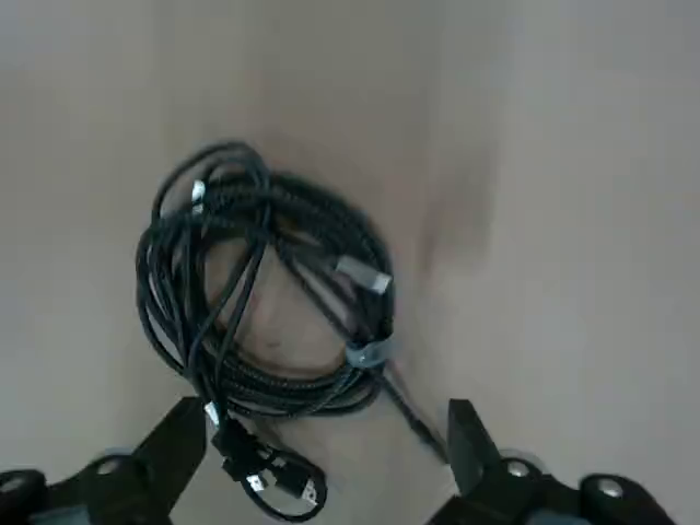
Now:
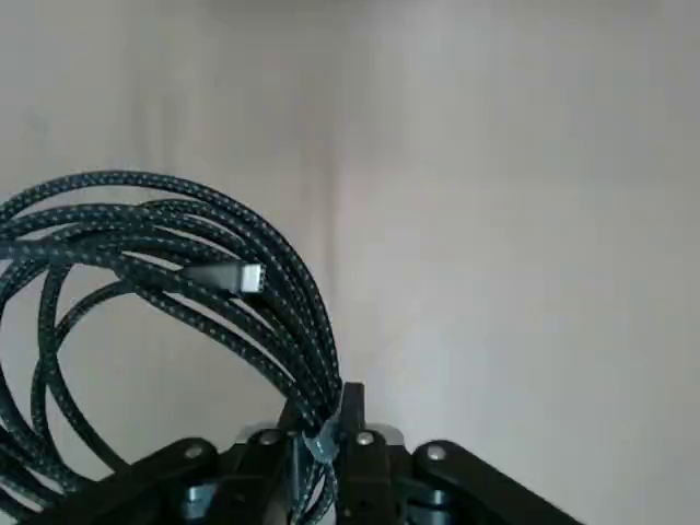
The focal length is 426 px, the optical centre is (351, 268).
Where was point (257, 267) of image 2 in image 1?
moved
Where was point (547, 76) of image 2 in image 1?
out of view
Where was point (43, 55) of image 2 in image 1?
out of view
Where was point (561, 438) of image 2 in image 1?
out of view
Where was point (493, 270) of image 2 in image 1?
out of view
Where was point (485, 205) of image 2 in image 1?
out of view
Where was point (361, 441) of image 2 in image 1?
on the gripper
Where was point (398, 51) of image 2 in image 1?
out of view
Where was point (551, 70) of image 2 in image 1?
out of view
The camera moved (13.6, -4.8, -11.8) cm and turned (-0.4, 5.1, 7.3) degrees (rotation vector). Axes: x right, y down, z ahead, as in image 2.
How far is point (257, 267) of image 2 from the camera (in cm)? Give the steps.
In image 1: it moved, so can't triangulate
Estimated depth ≈ 13.3 cm
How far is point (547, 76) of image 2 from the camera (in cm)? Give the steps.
In image 1: out of view, so can't triangulate
Estimated depth ≈ 28.3 cm
